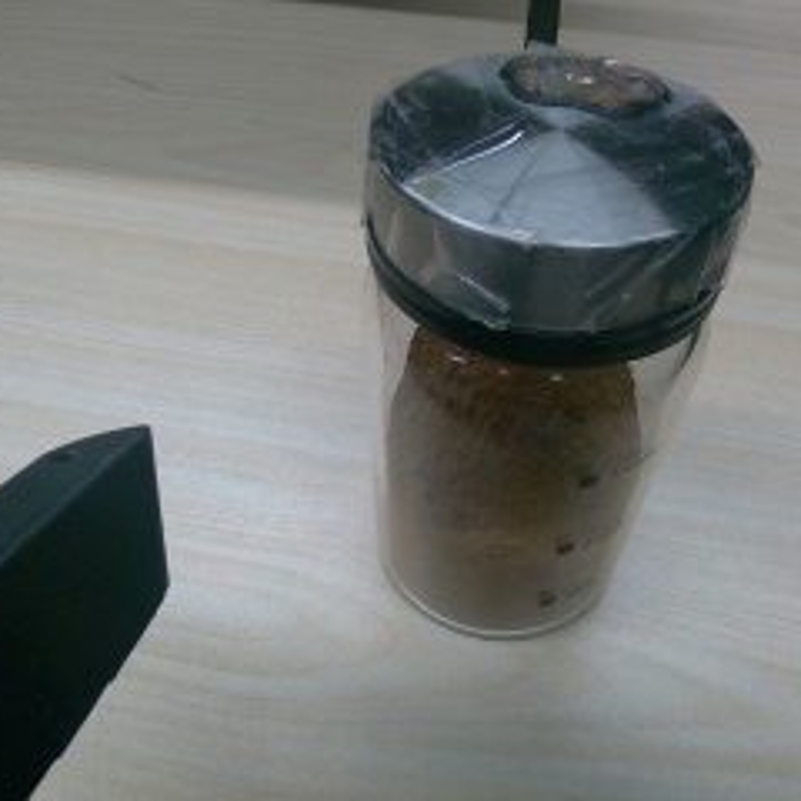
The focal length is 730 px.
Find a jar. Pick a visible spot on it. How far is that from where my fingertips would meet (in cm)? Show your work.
Where the fingertips would meet: pixel (500, 442), depth: about 11.2 cm
Jar: pixel (559, 171), depth: about 10.3 cm
Forward = object depth - fingertip depth = 10.3 - 11.2 = -0.9 cm
Right of the fingertips: about 0.8 cm
Down from the fingertips: about -3.9 cm
Total distance = sqrt(forward^2 + right^2 + down^2) = sqrt((-0.9)^2 + 0.8^2 + (-3.9)^2) = 4.1 cm
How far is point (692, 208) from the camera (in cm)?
9.8
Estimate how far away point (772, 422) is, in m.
0.228
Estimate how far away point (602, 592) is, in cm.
17.9
